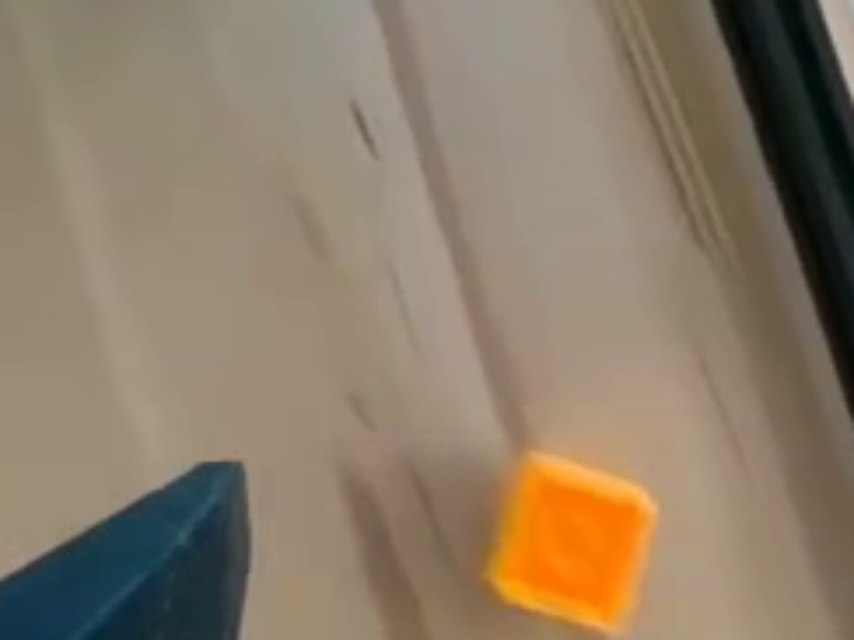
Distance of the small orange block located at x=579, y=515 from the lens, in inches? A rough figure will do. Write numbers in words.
eleven inches
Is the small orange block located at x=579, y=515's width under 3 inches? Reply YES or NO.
YES
